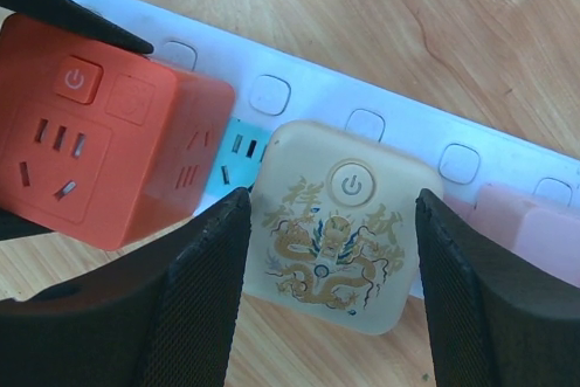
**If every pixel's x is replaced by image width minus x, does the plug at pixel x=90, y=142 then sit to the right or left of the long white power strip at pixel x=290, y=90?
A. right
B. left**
A

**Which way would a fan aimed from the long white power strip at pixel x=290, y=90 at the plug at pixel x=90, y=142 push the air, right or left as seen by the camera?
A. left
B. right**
A

